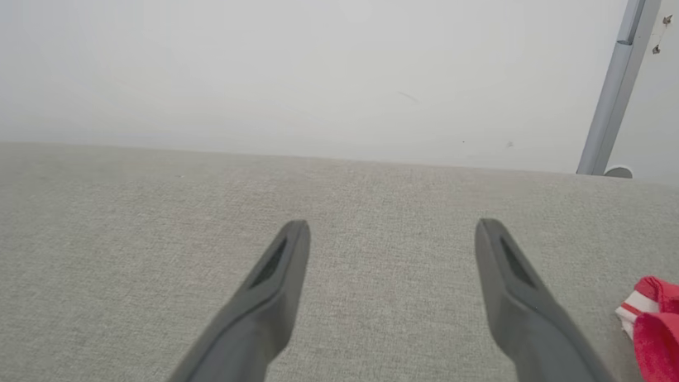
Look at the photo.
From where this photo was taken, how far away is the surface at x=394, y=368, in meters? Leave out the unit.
0.223

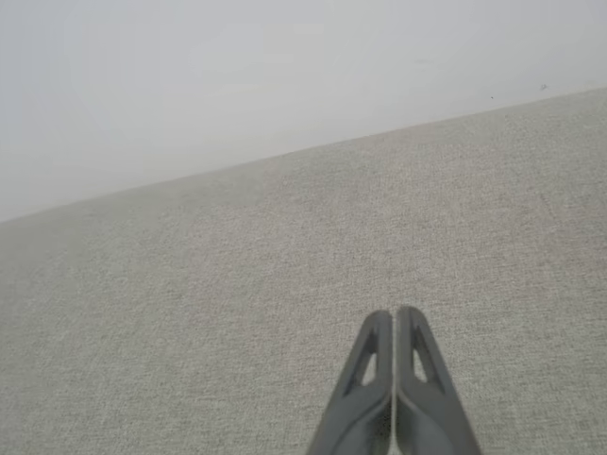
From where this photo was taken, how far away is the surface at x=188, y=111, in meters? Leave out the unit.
0.669

